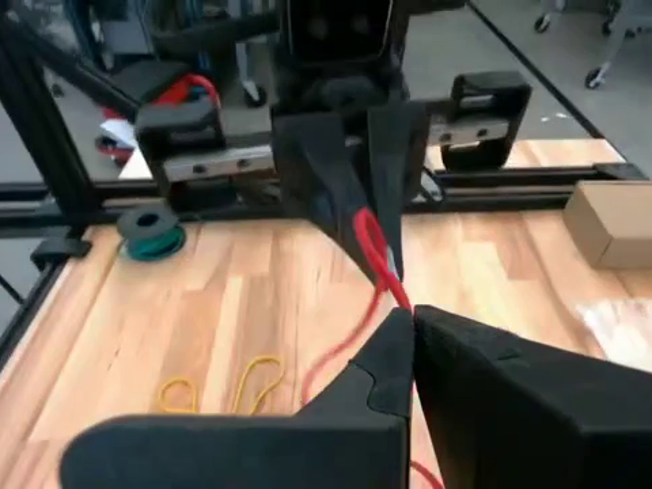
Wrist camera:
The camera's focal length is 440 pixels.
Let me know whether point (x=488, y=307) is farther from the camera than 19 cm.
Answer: yes
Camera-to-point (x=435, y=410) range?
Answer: 7.2 cm
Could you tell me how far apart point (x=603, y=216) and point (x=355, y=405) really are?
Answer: 51.5 cm
